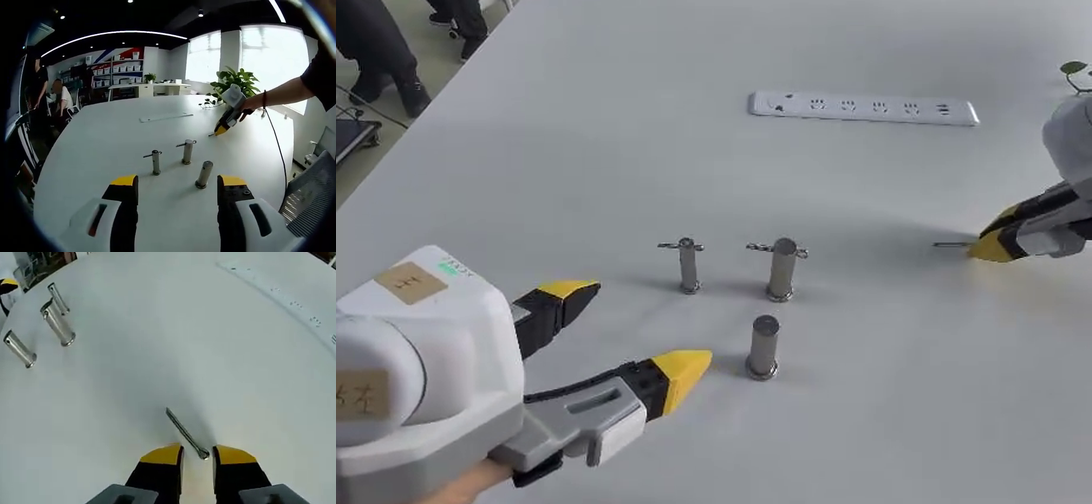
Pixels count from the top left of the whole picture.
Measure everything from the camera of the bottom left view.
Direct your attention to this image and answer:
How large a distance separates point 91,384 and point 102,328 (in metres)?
0.084

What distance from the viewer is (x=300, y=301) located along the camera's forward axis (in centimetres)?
20.1

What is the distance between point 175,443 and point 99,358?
0.124 metres

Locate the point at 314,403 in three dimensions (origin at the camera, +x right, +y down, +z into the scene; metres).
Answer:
(0.149, 0.029, 0.123)

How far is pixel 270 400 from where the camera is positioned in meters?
0.135

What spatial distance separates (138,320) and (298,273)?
1.321ft

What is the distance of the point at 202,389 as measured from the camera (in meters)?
0.149

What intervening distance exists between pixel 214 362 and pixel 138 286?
189mm

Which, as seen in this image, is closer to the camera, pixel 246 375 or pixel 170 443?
pixel 170 443

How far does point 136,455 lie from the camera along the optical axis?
12.8 centimetres

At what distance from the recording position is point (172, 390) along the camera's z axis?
0.152 m

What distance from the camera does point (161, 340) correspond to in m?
0.183

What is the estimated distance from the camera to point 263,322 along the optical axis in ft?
0.597

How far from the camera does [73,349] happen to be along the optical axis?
19.5 centimetres

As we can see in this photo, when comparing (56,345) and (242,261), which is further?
(242,261)

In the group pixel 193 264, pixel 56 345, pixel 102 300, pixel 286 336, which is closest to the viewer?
pixel 286 336

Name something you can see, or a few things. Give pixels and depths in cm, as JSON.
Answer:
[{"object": "loose cotter pin", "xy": [186, 432], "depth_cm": 13.2}]

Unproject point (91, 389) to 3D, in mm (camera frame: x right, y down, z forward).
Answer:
(-81, 12, 163)
